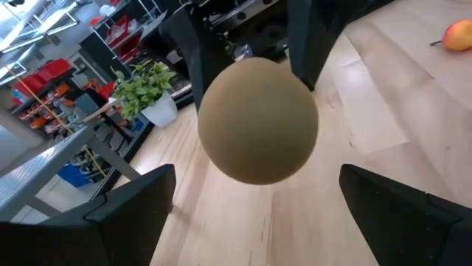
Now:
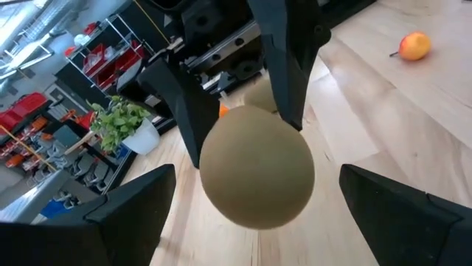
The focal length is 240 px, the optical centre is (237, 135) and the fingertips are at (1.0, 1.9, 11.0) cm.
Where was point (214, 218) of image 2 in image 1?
[228, 191]
